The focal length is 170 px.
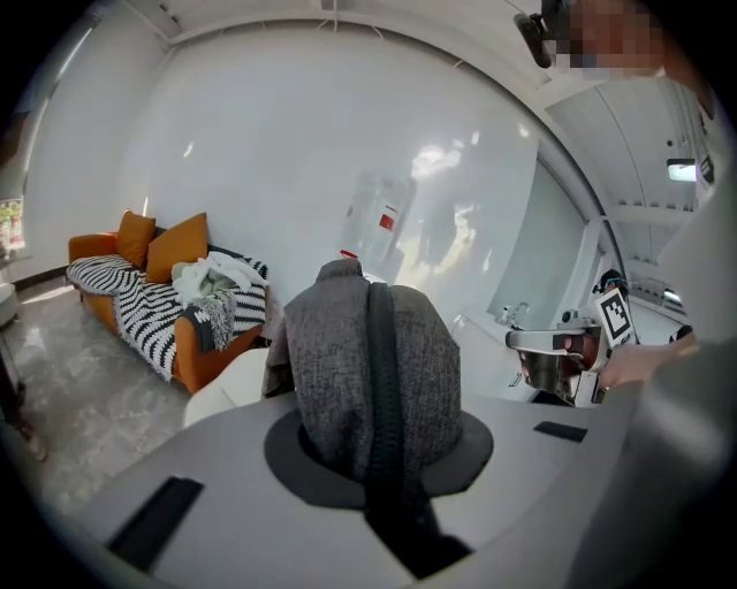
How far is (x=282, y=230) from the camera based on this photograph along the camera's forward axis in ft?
3.138

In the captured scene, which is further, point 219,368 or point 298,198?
point 298,198

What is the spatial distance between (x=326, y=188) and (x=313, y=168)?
0.148 m

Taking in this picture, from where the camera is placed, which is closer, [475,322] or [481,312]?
[475,322]

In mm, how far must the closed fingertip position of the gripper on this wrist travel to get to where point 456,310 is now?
1301

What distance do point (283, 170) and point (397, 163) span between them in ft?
2.257

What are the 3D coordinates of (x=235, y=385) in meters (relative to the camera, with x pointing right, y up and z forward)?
(-0.469, -0.324, 0.479)

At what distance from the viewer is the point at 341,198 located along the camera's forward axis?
94.0cm

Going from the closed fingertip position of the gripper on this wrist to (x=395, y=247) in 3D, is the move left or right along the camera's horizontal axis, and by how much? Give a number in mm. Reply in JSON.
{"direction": "right", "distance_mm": 156}

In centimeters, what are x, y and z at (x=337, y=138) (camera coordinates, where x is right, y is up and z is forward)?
(-18.7, 93.0, 82.7)

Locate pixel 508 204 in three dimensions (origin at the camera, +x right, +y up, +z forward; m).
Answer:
(1.057, 0.684, 1.028)

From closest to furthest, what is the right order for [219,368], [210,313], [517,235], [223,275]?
[210,313] < [219,368] < [223,275] < [517,235]

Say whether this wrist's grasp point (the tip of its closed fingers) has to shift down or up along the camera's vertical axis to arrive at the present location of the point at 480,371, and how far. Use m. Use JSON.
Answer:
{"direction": "down", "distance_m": 0.439}

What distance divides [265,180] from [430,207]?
103.5cm

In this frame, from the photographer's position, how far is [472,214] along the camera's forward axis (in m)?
1.034

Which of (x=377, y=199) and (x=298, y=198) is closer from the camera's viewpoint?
(x=377, y=199)

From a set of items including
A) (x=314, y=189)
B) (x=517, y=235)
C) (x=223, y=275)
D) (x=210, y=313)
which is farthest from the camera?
(x=517, y=235)

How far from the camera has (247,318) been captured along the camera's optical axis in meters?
0.747

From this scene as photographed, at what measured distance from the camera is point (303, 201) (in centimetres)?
92.3

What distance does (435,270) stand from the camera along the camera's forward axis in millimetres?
1126

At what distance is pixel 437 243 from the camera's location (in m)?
1.072

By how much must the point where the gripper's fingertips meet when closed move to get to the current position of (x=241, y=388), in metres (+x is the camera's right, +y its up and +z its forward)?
(-0.458, -0.280, 0.377)

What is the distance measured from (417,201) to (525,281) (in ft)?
3.998

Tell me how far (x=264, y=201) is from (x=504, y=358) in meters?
1.689

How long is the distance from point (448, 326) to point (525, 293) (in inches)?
34.05

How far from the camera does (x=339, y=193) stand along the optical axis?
3.053 feet

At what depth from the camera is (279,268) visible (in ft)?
3.346
